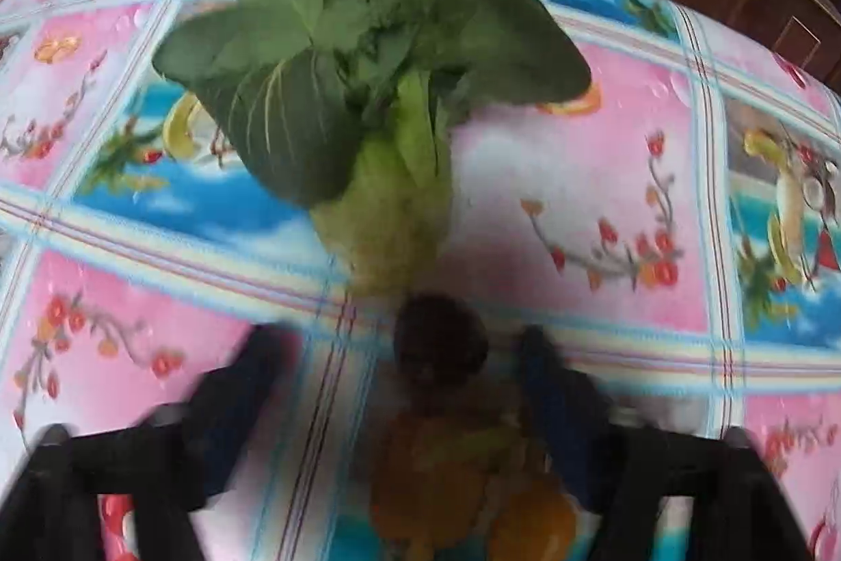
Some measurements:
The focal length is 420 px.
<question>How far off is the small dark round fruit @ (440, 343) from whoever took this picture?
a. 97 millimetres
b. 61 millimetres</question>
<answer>a</answer>
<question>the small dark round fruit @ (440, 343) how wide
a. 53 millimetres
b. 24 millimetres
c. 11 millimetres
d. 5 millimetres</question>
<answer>b</answer>
